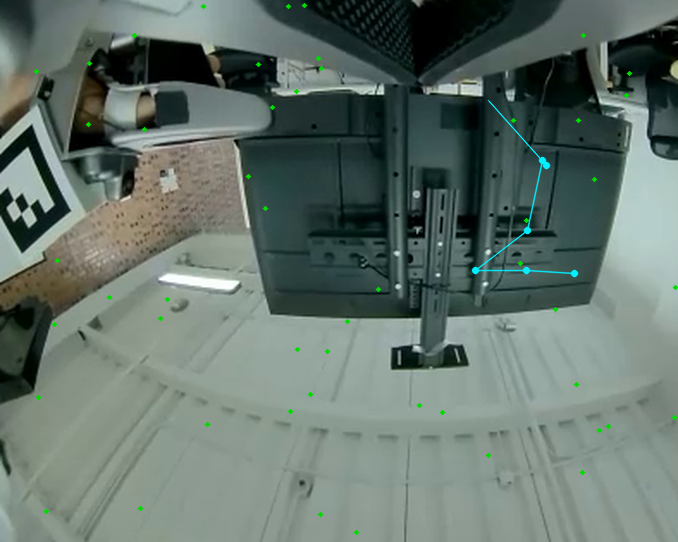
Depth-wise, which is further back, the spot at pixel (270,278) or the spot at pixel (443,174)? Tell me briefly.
The spot at pixel (270,278), by depth.
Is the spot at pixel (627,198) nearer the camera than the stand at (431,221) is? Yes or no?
No.
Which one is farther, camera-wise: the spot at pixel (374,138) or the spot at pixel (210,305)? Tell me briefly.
The spot at pixel (210,305), it's more distant.
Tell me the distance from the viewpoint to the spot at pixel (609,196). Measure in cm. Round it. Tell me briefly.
I'd estimate 48 cm.
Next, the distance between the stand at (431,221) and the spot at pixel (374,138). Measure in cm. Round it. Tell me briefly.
Estimated: 25 cm.
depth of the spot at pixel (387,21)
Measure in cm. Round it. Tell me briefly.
I'd estimate 6 cm.
